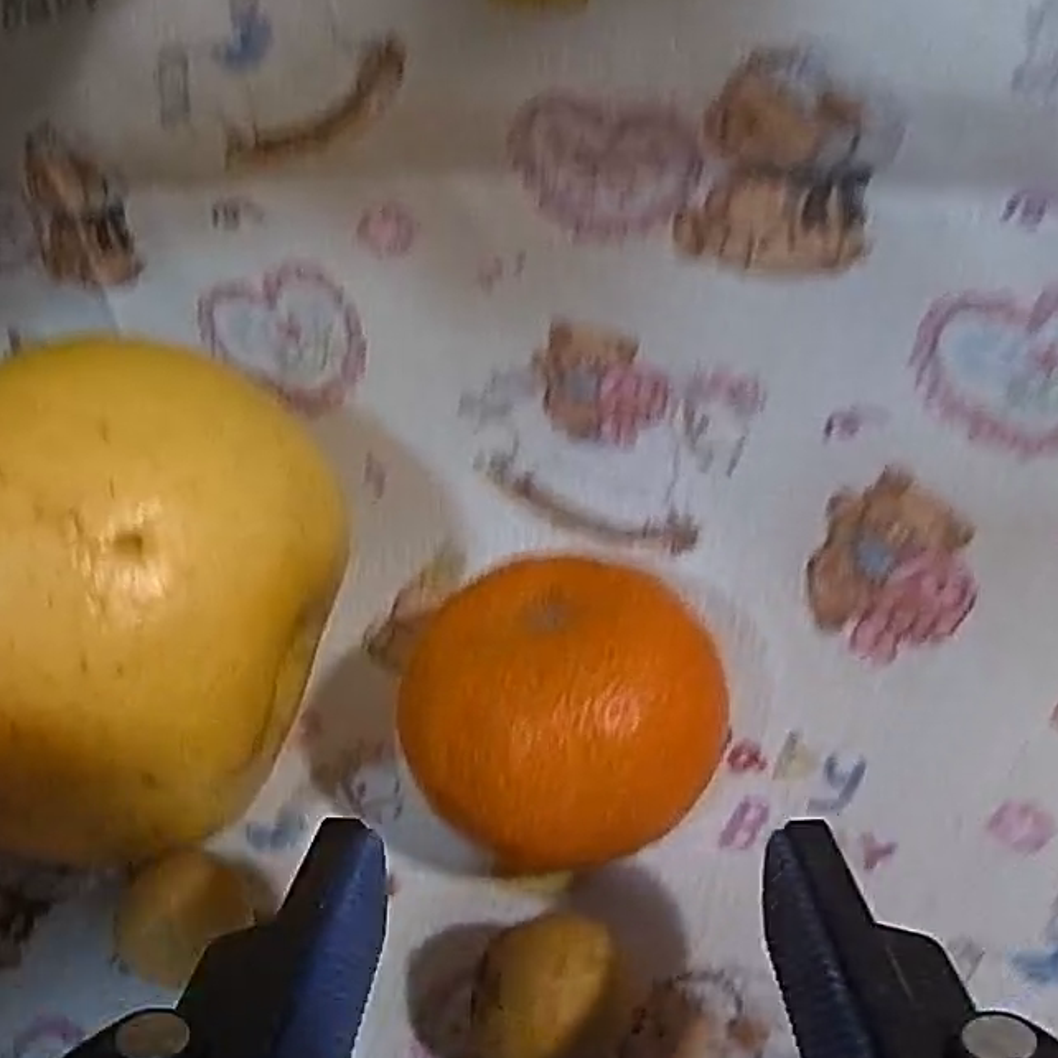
- Can I get the width of the small orange @ (559,688), in inches?
- 1.8 in
- Please tell me the depth of the big yellow-orange fruit @ (93,567) as seen from the camera. In inches, please.
- 4.8 in
